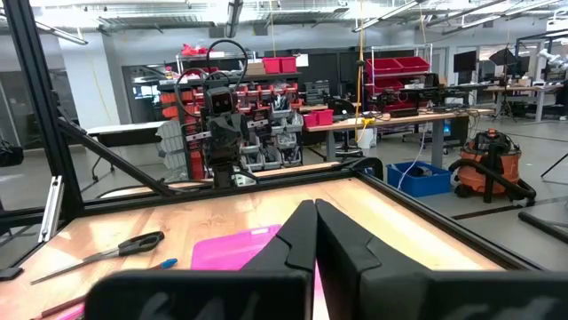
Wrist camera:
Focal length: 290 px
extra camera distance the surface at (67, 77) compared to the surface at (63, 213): 3.68 meters
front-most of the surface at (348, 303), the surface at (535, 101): the surface at (348, 303)
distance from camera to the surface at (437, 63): 4.65 meters
